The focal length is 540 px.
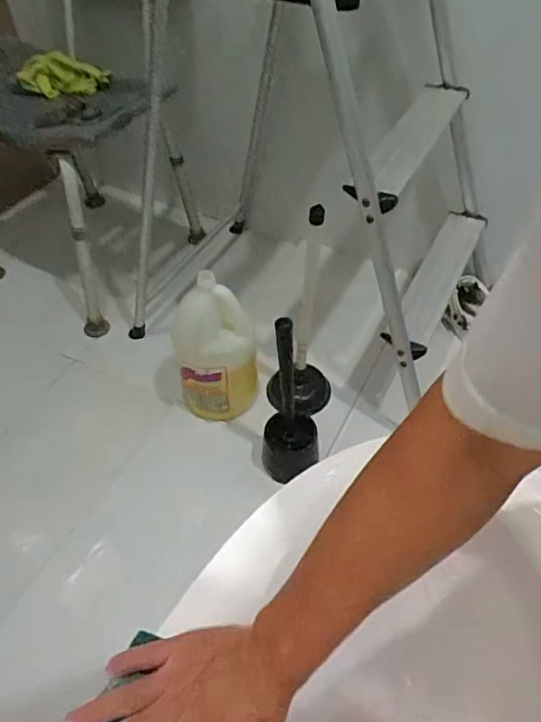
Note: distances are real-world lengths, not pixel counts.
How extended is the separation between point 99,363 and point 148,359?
0.108 m

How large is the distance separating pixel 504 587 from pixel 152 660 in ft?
1.257

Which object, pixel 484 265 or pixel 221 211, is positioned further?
pixel 221 211

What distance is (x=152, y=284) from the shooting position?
129.2cm

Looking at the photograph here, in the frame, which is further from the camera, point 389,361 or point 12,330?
point 12,330

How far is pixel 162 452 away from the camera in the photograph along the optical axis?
1.057 metres

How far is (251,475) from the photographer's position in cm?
105.5

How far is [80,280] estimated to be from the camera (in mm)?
1279

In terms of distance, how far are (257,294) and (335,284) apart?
193mm

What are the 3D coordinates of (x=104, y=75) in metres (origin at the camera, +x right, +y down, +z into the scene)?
(-0.343, -0.592, 1.117)

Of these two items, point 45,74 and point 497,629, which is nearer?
point 497,629

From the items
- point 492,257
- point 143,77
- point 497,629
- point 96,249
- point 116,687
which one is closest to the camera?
point 116,687

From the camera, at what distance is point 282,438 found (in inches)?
36.67

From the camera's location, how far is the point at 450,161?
1.055 meters

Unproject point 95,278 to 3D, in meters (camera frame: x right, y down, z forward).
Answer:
(-0.421, -0.199, 1.297)

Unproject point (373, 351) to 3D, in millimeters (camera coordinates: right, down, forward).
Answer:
(218, -21, 1140)

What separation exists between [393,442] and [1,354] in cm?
105.2

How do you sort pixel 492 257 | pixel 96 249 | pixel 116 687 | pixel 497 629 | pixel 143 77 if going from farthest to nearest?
pixel 96 249 → pixel 492 257 → pixel 143 77 → pixel 497 629 → pixel 116 687

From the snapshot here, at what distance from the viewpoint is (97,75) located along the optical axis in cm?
110.2

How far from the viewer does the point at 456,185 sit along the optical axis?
1.101 metres

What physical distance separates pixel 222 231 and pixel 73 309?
448 millimetres

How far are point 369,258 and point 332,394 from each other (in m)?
0.383

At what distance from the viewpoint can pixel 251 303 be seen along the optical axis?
4.039 ft
